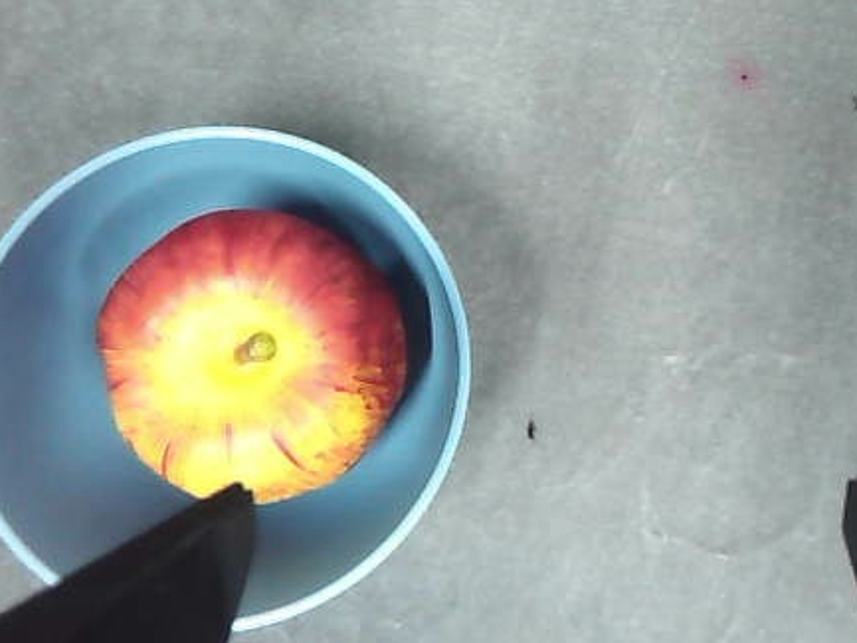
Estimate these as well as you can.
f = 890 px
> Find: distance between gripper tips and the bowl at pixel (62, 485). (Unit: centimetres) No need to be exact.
16 centimeters away.
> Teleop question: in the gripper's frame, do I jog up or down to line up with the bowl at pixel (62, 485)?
Move down.
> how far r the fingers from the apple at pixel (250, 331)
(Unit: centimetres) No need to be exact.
Around 11 centimeters to the apple at pixel (250, 331).
